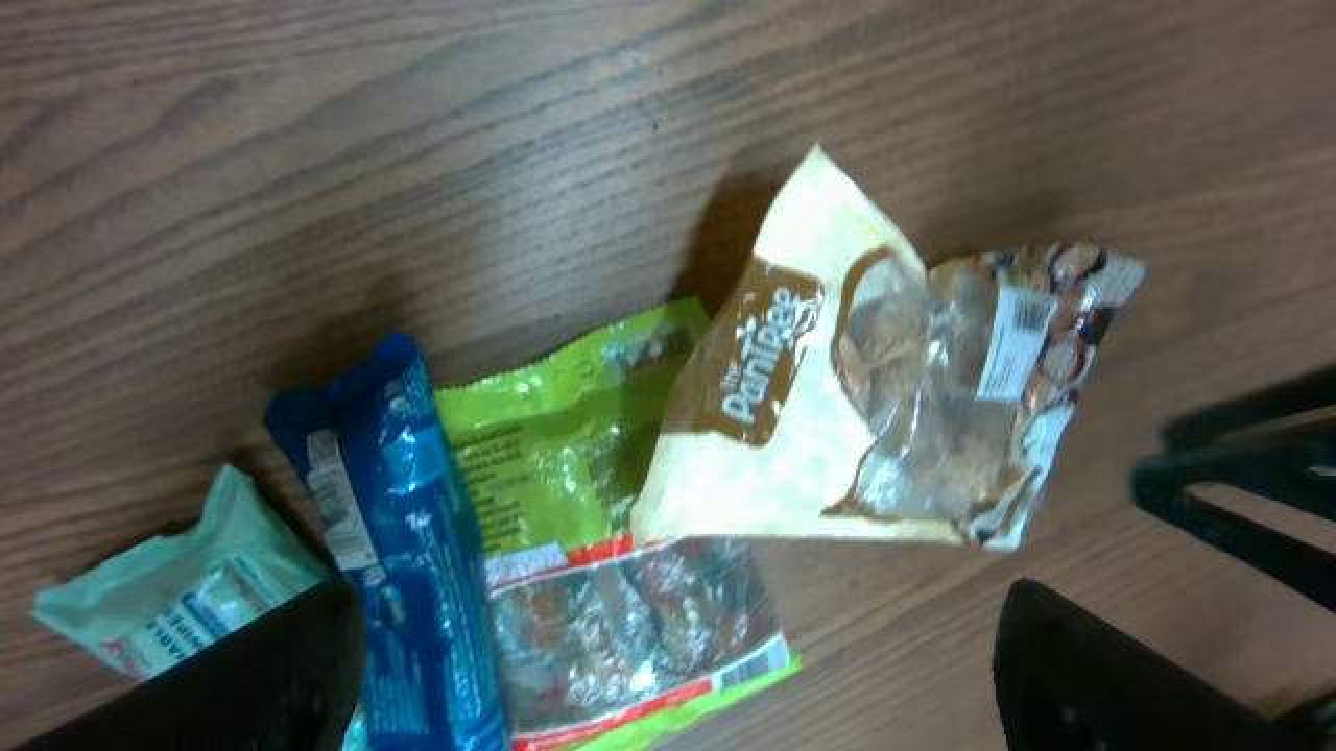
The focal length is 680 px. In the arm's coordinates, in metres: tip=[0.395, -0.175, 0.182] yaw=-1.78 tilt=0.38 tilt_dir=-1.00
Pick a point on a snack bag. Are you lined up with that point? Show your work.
Snack bag: at (879, 386)
Spot straight below the gripper: (542, 377)
Error right in the image ≈ 0.133 m
Error up in the image ≈ -0.005 m
Image right, in the arm's axes = (cos(yaw), sin(yaw)) = (cos(-1.78), sin(-1.78)) = (-0.208, -0.978)
Image up, in the arm's axes = (-sin(yaw), cos(yaw)) = (0.978, -0.208)
Move = error right · image right + error up · image up = 0.133 · (-0.208, -0.978) + (-0.005) · (0.978, -0.208) = (-0.033, -0.129) m
New position = tip + move = (0.395, -0.175) + (-0.033, -0.129) = (0.362, -0.304) m
Length of the move = √((-0.033)² + (-0.129)²) = 0.133 m
Lined up (within 0.02 m)? 0.133 ≥ 0.02, so no
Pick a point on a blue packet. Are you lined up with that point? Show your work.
Blue packet: at (355, 428)
Spot straight below the gripper: (542, 377)
Error right in the image ≈ -0.065 m
Error up in the image ≈ -0.009 m
Image right, in the arm's axes = (cos(yaw), sin(yaw)) = (cos(-1.78), sin(-1.78)) = (-0.208, -0.978)
Image up, in the arm's axes = (-sin(yaw), cos(yaw)) = (0.978, -0.208)
Move = error right · image right + error up · image up = -0.065 · (-0.208, -0.978) + (-0.009) · (0.978, -0.208) = (0.005, 0.065) m
New position = tip + move = (0.395, -0.175) + (0.005, 0.065) = (0.400, -0.110) m
Length of the move = √(0.005² + 0.065²) = 0.065 m
Lined up (within 0.02 m)? 0.065 ≥ 0.02, so no
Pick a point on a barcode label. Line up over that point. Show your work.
Barcode label: at (1023, 316)
Spot straight below the gripper: (542, 377)
Error right in the image ≈ 0.206 m
Error up in the image ≈ 0.023 m
Image right, in the arm's axes = (cos(yaw), sin(yaw)) = (cos(-1.78), sin(-1.78)) = (-0.208, -0.978)
Image up, in the arm's axes = (-sin(yaw), cos(yaw)) = (0.978, -0.208)
Move = error right · image right + error up · image up = 0.206 · (-0.208, -0.978) + 0.023 · (0.978, -0.208) = (-0.020, -0.206) m
New position = tip + move = (0.395, -0.175) + (-0.020, -0.206) = (0.375, -0.381) m
Length of the move = √((-0.020)² + (-0.206)²) = 0.207 m
Lined up already (within 0.02 m)? 0.207 ≥ 0.02, so no
